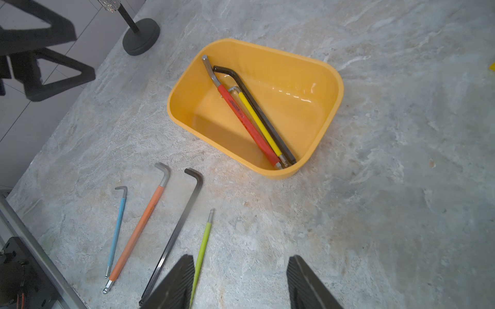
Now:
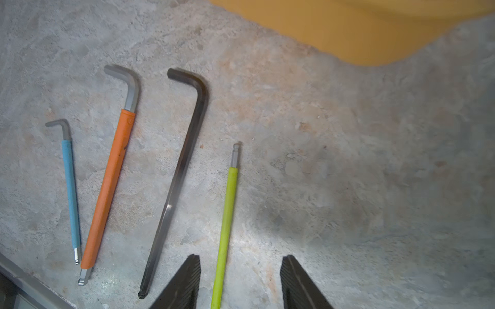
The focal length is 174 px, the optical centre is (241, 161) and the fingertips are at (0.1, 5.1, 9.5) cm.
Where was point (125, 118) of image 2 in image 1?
[159, 189]
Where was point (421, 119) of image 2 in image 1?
[300, 206]
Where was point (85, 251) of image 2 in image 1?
[114, 268]
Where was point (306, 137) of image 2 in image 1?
[247, 209]
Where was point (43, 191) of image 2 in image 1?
[99, 227]
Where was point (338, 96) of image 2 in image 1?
[263, 190]
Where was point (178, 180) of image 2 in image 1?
[179, 226]
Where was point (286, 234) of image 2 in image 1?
[233, 266]
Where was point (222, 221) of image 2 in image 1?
[199, 253]
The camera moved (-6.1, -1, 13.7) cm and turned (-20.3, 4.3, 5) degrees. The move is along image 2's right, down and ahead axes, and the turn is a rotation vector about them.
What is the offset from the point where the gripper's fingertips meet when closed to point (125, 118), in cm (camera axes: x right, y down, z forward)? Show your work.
Same point in image 1: (159, 189)
Lens distortion: small
Corrected for the turn = (159, 189) rotated by (20.3, -4.3, -5) degrees = (143, 135)
Disparity in x = 143 − 125 = 18 px
Pixels from centre = 143 − 241 = -98 px
Depth = (focal length × move right − pixels from centre × move ahead) / disparity = (174 × (-6.1) − (-98) × 13.7) / 18 = (-1061.4 − (-1342.6)) / 18 = 281.2 / 18 = 15.6 cm
Right of the camera ≈ -10.4 cm
Down from the camera ≈ -3.6 cm
Offset = (right, down, depth) − fingertips = (-10.4, -3.6, 15.6) − (0.1, 5.1, 9.5) = (-10.5, -8.7, 6.1) cm
Between the fingers? no
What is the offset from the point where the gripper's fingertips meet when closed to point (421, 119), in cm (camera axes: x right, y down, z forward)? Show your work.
Same point in image 1: (300, 206)
Lens distortion: small
Corrected for the turn = (300, 206) rotated by (20.3, -4.3, -5) degrees = (285, 139)
Disparity in x = 285 − 421 = -136 px
Pixels from centre = 285 − 241 = 44 px
Depth = (focal length × move right − pixels from centre × move ahead) / disparity = (174 × (-6.1) − 44 × 13.7) / (-136) = (-1061.4 − 602.8) / (-136) = -1664.2 / (-136) = 12.2 cm
Right of the camera ≈ 12.7 cm
Down from the camera ≈ -2.8 cm
Offset = (right, down, depth) − fingertips = (12.7, -2.8, 12.2) − (0.1, 5.1, 9.5) = (12.6, -7.9, 2.7) cm
Between the fingers? no
